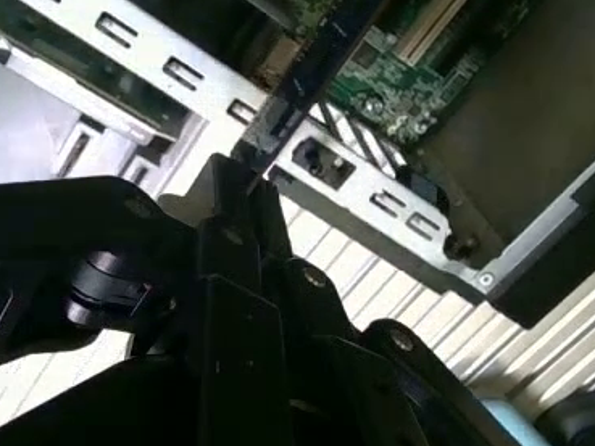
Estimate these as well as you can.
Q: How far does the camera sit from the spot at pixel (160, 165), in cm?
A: Close to 34.3 cm.
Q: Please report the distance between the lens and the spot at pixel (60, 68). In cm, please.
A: 26.2 cm or so.
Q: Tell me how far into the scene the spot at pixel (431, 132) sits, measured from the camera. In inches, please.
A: 14.4 in.
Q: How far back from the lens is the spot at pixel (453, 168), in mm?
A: I'd estimate 334 mm.
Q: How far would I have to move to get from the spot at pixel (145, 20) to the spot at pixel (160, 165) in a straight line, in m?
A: Roughly 0.177 m in a straight line.
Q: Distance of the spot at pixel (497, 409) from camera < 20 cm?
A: no
